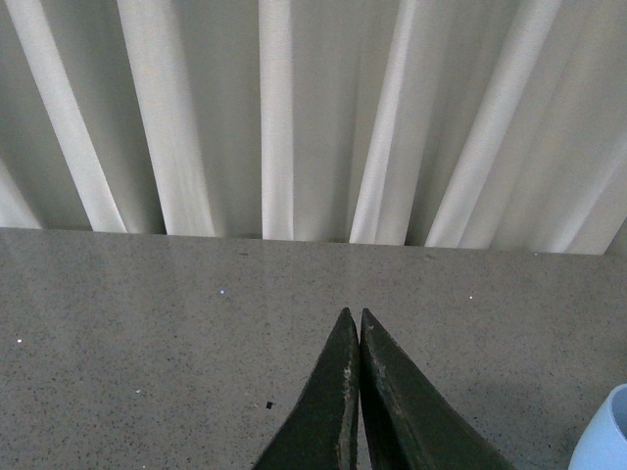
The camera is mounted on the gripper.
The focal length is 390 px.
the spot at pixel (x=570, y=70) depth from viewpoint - 46.2 cm
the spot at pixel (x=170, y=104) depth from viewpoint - 48.3 cm
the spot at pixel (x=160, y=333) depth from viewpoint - 45.0 cm
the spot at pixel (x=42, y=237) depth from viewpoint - 61.3 cm
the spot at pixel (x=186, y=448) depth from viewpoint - 34.0 cm
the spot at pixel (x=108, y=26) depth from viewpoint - 46.9 cm
